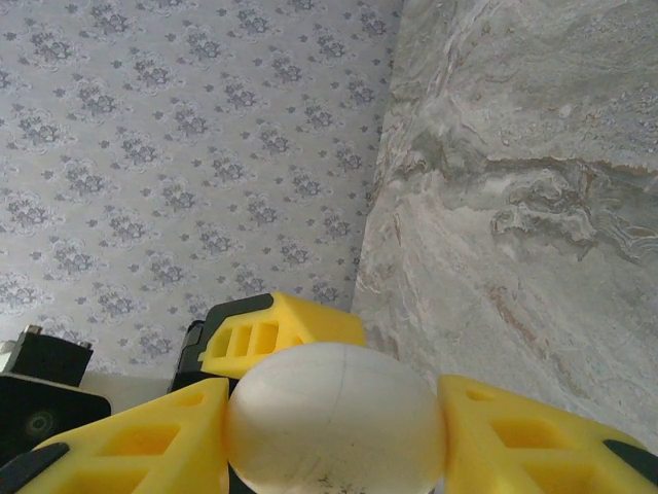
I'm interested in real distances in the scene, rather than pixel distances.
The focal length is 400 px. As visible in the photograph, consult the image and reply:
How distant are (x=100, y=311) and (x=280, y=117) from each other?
40.6 centimetres

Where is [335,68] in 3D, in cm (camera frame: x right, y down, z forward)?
(0.9, -29.9, 66.8)

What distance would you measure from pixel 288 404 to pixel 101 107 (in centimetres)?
63.8

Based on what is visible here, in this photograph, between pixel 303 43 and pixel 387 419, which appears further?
pixel 303 43

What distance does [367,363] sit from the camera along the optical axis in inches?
3.05

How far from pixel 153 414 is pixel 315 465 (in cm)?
3.1

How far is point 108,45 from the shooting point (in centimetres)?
56.9

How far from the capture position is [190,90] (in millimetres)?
606

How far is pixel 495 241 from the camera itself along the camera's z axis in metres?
0.356

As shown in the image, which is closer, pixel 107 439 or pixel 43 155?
pixel 107 439

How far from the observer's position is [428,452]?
0.075m

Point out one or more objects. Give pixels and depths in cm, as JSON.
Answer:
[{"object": "charging case", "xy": [334, 412], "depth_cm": 7.2}]

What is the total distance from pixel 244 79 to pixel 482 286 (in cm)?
48.3

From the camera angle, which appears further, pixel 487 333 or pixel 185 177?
pixel 185 177

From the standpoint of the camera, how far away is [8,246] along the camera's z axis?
1.822ft

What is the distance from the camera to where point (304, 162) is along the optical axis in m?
0.667

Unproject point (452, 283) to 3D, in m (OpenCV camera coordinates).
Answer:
(0.124, 0.036, 0.406)

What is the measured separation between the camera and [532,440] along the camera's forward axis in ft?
0.236
